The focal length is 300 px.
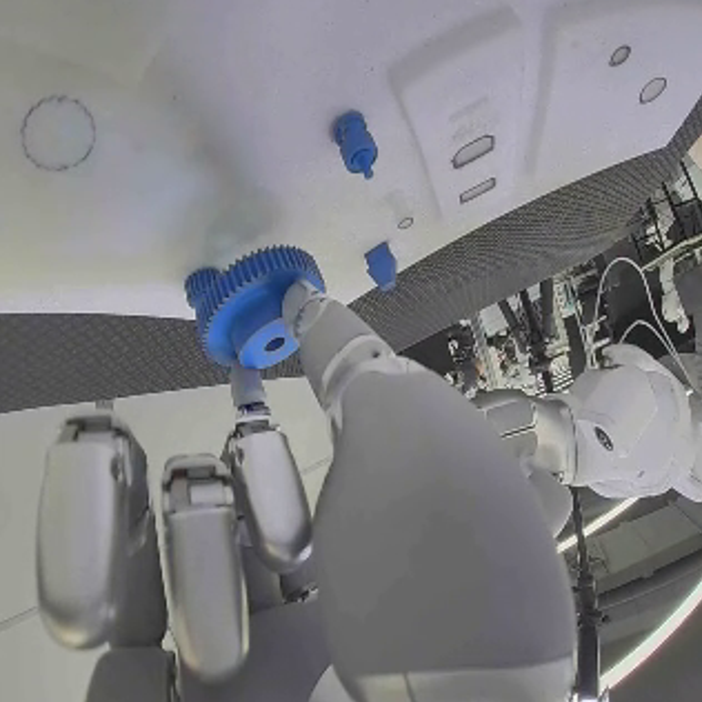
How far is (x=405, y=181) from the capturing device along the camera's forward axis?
0.159m

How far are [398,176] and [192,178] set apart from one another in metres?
0.102

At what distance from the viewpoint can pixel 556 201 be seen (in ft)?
0.779

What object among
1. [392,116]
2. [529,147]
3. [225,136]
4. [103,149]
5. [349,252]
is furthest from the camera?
[349,252]

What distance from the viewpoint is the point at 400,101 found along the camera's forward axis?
0.350ft

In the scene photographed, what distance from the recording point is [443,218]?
0.689 ft

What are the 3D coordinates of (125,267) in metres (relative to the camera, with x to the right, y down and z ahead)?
(-0.107, -0.037, 0.121)

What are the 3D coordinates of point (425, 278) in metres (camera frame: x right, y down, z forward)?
(0.081, -0.064, 0.325)

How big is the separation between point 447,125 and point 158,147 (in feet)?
0.380

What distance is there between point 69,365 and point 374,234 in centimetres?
23.2

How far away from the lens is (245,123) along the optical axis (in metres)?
0.094

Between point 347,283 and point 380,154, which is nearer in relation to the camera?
point 380,154

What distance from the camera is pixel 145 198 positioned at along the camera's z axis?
0.097 metres

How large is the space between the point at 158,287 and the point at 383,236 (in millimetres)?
146

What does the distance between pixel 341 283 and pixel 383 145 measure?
0.128m

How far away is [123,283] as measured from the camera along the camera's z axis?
12.9 cm

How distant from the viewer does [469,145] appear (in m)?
0.138

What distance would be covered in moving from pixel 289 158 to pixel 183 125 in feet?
0.151

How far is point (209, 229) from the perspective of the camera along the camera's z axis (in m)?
0.131

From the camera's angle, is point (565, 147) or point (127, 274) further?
point (565, 147)

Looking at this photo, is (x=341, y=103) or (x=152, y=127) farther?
(x=341, y=103)

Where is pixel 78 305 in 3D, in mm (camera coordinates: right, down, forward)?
(-142, -27, 120)

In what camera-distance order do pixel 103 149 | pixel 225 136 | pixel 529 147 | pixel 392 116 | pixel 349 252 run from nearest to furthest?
pixel 103 149
pixel 225 136
pixel 392 116
pixel 529 147
pixel 349 252
